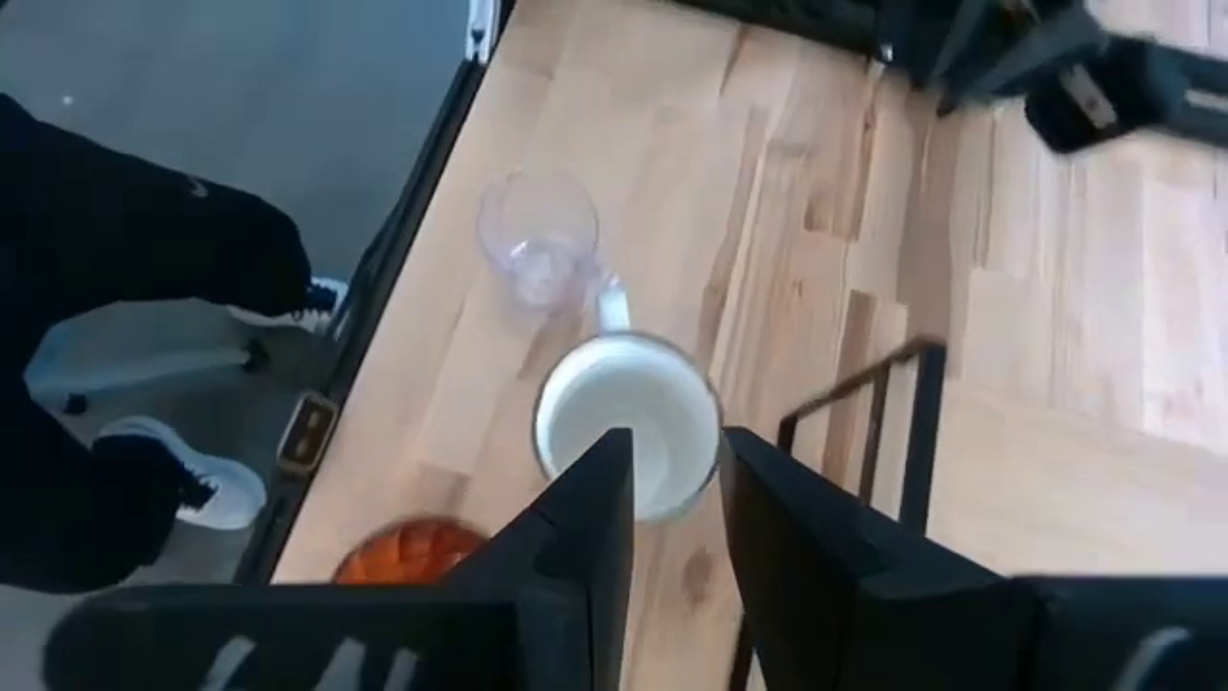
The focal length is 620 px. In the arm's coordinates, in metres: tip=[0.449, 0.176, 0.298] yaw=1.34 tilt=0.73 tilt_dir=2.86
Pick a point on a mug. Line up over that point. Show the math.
Mug: pixel (624, 382)
Spot straight below the gripper: (621, 547)
Error right in the image: about -0.002 m
Error up in the image: about 0.074 m
Image right, in the arm's axes = (cos(yaw), sin(yaw)) = (cos(1.34), sin(1.34)) = (0.229, 0.973)
Image up, in the arm's axes = (-sin(yaw), cos(yaw)) = (-0.973, 0.229)
Move = error right * image right + error up * image up = -0.002 * (0.229, 0.973) + 0.074 * (-0.973, 0.229) = (-0.072, 0.015) m
Goal = tip + move = (0.449, 0.176) + (-0.072, 0.015) = (0.377, 0.191) m
Distance to move = sqrt((-0.072)^2 + 0.015^2) = 0.074 m
Lined up to begin with (within 0.02 m)? 0.074 >= 0.02, so no
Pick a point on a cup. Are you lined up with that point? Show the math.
Cup: pixel (540, 212)
Spot straight below the gripper: (621, 547)
Error right in the image: about -0.061 m
Error up in the image: about 0.237 m
Image right, in the arm's axes = (cos(yaw), sin(yaw)) = (cos(1.34), sin(1.34)) = (0.229, 0.973)
Image up, in the arm's axes = (-sin(yaw), cos(yaw)) = (-0.973, 0.229)
Move = error right * image right + error up * image up = -0.061 * (0.229, 0.973) + 0.237 * (-0.973, 0.229) = (-0.245, -0.005) m
Goal = tip + move = (0.449, 0.176) + (-0.245, -0.005) = (0.204, 0.171) m
Distance to move = sqrt((-0.245)^2 + (-0.005)^2) = 0.245 m
Lined up (within 0.02 m)? 0.245 >= 0.02, so no
